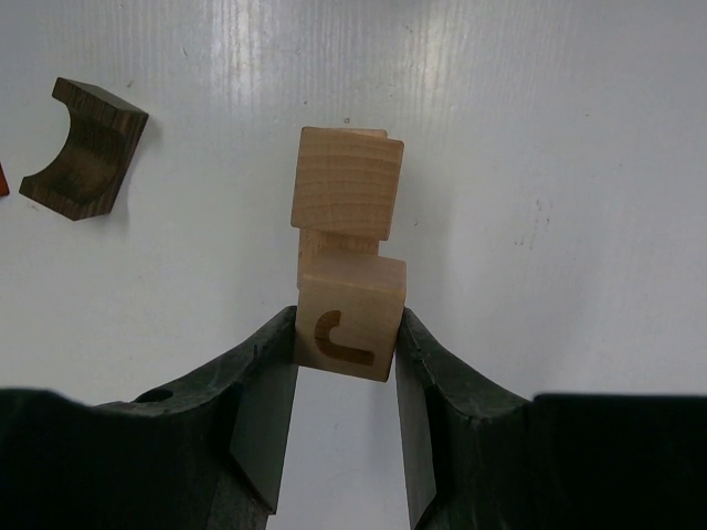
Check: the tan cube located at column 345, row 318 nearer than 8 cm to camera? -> No
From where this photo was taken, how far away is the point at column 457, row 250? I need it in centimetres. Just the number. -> 23.7
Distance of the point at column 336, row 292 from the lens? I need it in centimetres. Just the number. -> 12.1
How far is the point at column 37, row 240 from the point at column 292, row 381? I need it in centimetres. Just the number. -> 20.2
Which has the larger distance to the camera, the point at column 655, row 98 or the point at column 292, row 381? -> point at column 655, row 98
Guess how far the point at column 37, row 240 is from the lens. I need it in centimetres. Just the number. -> 24.2
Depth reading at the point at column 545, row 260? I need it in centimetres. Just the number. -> 23.8
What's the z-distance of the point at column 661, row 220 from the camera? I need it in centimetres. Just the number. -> 23.1
